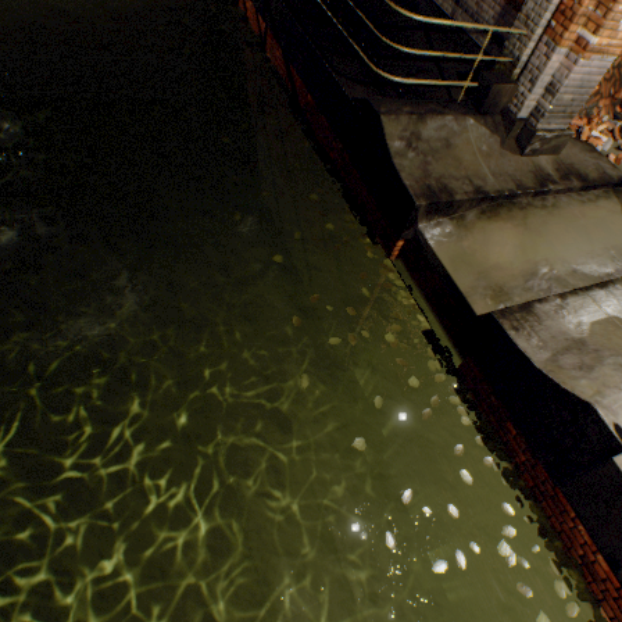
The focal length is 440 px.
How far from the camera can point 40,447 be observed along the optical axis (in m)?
8.01

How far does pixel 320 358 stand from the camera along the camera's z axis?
29.2 ft

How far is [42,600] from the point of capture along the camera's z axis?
6862mm

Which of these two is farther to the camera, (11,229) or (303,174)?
(11,229)

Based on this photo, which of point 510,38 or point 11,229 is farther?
point 11,229

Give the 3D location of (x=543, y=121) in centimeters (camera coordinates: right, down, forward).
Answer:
(337, -274, 600)

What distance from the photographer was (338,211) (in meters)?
7.45

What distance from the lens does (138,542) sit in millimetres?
7434

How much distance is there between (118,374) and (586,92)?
9.07 m

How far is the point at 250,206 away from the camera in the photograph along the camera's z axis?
36.5ft

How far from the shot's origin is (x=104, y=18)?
35.0ft

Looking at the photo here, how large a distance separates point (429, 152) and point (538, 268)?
6.87 feet

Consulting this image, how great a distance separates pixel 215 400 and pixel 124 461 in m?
1.76

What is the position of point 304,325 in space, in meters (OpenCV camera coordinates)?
(-0.08, 0.29, 9.31)

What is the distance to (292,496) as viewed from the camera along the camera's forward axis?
7804 mm

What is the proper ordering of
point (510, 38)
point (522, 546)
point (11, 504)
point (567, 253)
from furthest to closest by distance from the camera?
point (11, 504)
point (510, 38)
point (567, 253)
point (522, 546)

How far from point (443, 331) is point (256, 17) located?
771cm

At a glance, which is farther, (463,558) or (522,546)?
(522,546)

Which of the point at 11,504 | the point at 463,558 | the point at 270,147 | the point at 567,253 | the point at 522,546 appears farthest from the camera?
the point at 270,147

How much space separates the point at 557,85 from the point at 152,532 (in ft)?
29.7

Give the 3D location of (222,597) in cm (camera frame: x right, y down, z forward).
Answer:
(-129, 435, 705)

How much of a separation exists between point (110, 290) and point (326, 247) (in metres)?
4.96

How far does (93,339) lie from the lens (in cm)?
925
